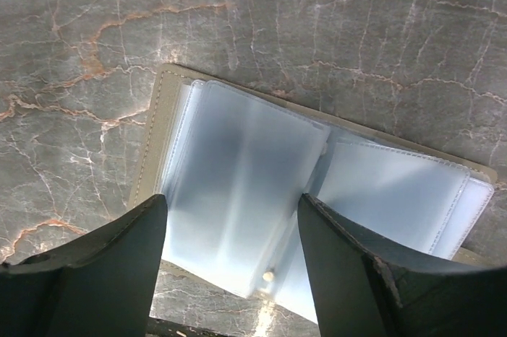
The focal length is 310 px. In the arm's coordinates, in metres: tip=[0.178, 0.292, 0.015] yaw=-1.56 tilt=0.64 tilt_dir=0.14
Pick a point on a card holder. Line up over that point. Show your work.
Card holder: at (249, 185)
Where the gripper would land: (232, 200)
Gap right in the picture ≈ 0.008 m
Gap up in the picture ≈ 0.008 m
Picture right, in the arm's axes = (cos(yaw), sin(yaw)) = (cos(-1.56), sin(-1.56)) = (0.011, -1.000)
Picture up, in the arm's axes = (-sin(yaw), cos(yaw)) = (1.000, 0.011)
Move = gap right · picture right + gap up · picture up = 0.008 · (0.011, -1.000) + 0.008 · (1.000, 0.011) = (0.008, -0.008) m
New position = tip + move = (0.178, 0.292) + (0.008, -0.008) = (0.186, 0.284) m
Distance to move = √(0.008² + (-0.008)²) = 0.011 m
Lined up to begin with (within 0.02 m)? 0.011 < 0.02, so yes
